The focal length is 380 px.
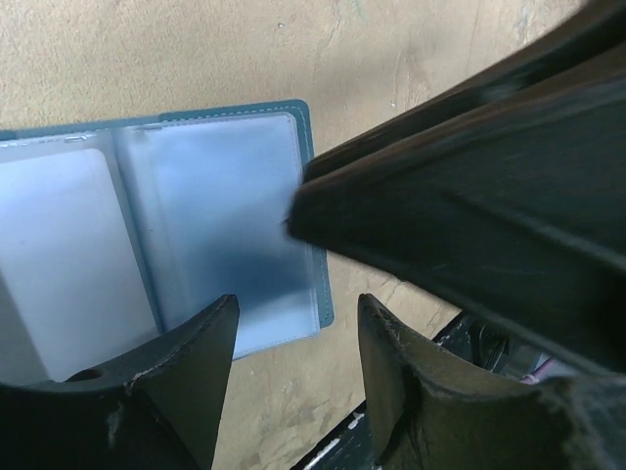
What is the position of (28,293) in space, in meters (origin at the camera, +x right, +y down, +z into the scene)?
(-0.086, 0.016, 0.112)

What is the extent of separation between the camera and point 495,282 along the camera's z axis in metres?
0.082

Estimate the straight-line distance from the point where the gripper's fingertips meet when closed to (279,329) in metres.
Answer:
0.034

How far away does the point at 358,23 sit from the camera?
0.187 metres

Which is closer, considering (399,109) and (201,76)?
(201,76)

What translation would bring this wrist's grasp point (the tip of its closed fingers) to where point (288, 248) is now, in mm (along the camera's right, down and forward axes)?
(-5, -21, 16)

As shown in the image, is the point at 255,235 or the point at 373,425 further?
the point at 255,235

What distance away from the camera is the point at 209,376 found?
105 mm

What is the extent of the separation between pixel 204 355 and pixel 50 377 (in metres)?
0.062

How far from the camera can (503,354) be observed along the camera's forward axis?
365mm

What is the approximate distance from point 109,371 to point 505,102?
0.300 feet

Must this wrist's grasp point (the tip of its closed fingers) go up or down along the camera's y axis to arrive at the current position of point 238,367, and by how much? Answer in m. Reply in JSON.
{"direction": "down", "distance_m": 0.038}

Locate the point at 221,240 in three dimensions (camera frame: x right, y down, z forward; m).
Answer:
(-0.038, 0.001, 0.148)

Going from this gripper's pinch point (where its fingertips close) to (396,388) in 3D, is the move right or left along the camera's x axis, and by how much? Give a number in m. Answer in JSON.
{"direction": "right", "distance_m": 0.025}

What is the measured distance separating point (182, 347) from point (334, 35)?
15.6 centimetres

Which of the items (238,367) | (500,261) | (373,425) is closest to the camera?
(500,261)

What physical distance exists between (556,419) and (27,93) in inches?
5.82

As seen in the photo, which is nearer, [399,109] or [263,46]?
[263,46]

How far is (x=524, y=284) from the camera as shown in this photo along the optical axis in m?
0.080

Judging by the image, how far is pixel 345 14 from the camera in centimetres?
18.1

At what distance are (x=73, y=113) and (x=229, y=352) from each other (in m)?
0.093

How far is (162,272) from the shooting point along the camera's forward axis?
0.140 m

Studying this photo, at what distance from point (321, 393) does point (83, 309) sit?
0.478 ft

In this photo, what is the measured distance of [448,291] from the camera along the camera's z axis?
8.5 centimetres

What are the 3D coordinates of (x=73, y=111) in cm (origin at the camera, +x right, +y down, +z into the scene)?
(-7.9, -4.1, 12.1)

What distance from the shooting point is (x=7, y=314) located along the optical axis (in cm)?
11.0

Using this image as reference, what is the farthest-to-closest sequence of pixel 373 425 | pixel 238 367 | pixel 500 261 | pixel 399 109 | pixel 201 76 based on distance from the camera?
pixel 399 109 > pixel 238 367 > pixel 201 76 > pixel 373 425 > pixel 500 261
